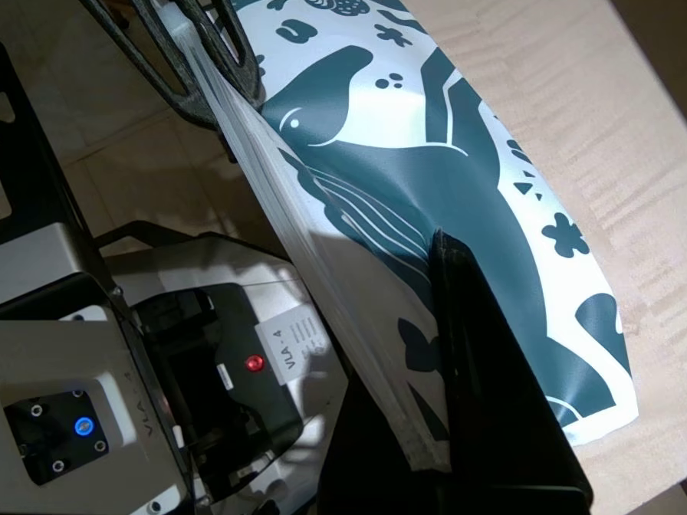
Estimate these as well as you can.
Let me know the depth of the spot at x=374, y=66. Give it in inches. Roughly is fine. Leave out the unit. 6
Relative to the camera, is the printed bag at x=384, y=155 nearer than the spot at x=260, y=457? yes
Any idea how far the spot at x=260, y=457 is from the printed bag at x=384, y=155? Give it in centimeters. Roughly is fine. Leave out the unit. 77
